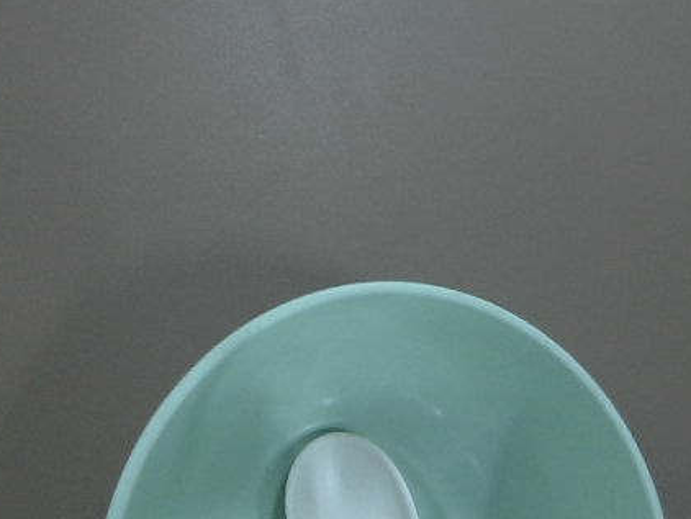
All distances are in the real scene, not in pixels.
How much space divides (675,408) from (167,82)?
0.20 m

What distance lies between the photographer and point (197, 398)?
0.561 ft

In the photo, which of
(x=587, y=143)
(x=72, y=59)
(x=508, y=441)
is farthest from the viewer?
(x=587, y=143)

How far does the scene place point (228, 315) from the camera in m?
0.23

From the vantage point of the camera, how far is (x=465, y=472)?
0.22 m

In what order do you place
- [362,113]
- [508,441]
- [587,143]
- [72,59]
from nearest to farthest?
[508,441], [72,59], [362,113], [587,143]

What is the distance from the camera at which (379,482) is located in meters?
0.21

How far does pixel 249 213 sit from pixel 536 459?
0.366 feet

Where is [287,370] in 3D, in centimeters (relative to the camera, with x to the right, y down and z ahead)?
(-1.5, 2.9, 19.8)

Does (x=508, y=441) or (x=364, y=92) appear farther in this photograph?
(x=364, y=92)

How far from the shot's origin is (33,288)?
0.22 meters

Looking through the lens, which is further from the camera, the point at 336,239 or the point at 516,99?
the point at 516,99

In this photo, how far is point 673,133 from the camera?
29.5 centimetres

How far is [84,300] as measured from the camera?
0.720 feet

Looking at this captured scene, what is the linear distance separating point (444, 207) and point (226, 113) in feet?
0.26

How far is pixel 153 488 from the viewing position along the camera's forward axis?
0.17m

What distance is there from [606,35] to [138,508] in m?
0.24

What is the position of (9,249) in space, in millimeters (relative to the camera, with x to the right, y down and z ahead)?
(-96, -3, 218)

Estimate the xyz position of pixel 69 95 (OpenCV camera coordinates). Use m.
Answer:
(-0.085, -0.051, 0.234)

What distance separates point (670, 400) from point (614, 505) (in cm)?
8.1

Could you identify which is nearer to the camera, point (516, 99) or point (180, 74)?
point (180, 74)

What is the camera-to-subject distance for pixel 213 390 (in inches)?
6.99

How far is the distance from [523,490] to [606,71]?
6.57 inches
